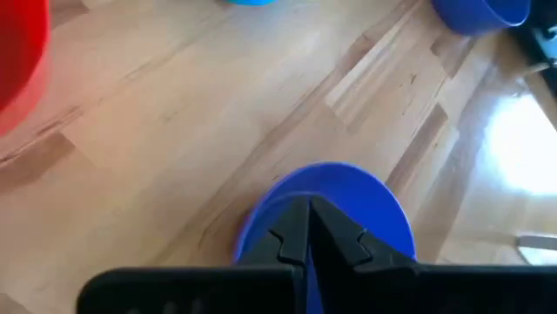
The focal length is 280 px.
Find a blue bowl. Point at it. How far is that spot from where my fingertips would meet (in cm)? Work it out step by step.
Where the fingertips would meet: pixel (311, 207), depth ≈ 10.9 cm
Blue bowl: pixel (473, 17), depth ≈ 28.9 cm
Forward = object depth − fingertip depth = 28.9 − 10.9 = 18.0 cm
Right of the fingertips ≈ 18.5 cm
Down from the fingertips ≈ -16.5 cm
Straight-line distance = √(forward² + right² + down²) = √(18.0² + 18.5² + (-16.5)²) = 30.6 cm
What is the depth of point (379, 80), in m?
0.25
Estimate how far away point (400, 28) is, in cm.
27.4
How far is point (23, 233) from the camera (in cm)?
13.1
